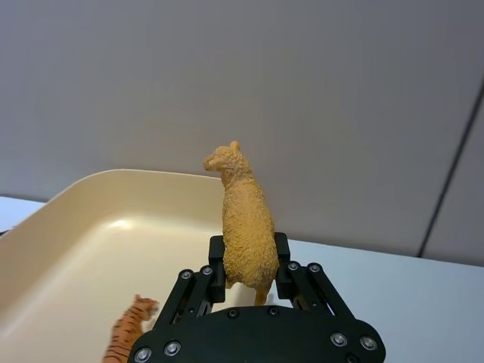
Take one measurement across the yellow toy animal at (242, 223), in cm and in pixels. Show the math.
Actual span ~ 2.8 cm
Edge pixels: (223, 227), (272, 218)
Span in pixels = sqrt((272 - 223)**2 + (227 - 218)**2) = 50 px
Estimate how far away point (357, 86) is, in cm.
25.7
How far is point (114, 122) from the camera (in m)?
0.35
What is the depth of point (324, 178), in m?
0.33
